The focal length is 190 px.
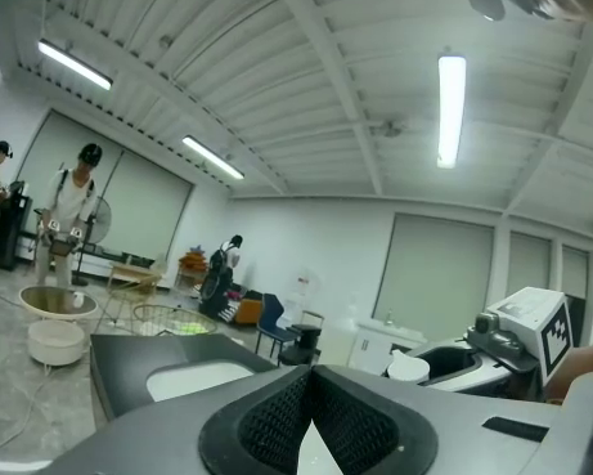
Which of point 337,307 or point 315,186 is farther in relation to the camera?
point 315,186

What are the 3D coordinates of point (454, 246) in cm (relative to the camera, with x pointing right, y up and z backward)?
(243.7, -5.7, -249.4)

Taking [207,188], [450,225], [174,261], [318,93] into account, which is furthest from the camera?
[207,188]

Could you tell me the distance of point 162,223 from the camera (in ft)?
13.340

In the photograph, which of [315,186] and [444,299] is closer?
[444,299]

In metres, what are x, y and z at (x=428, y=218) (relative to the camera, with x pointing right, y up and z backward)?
(2.162, 0.381, -2.838)

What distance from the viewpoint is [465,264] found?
2.329 metres

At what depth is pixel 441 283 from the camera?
2410 mm

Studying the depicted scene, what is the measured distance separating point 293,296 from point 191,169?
384.1 centimetres

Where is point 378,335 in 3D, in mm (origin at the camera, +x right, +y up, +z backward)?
(1004, -1170, -2043)

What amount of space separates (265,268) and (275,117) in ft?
8.786

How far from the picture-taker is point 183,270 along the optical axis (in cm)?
416.0

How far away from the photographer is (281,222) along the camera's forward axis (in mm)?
4158

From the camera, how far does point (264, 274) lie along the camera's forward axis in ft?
12.710

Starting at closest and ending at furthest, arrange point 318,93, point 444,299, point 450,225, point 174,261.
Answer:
point 318,93, point 444,299, point 450,225, point 174,261

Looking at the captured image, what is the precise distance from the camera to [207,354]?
510mm

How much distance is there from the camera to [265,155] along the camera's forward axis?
131.84 inches

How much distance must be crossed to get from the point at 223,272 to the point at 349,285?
2.171 meters

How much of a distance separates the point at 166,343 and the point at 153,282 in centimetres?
361.0

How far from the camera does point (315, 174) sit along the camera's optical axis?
11.527 ft

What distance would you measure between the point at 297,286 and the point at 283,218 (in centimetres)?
159.7

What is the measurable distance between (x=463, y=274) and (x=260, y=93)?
3.652m

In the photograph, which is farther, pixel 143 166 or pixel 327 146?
pixel 143 166
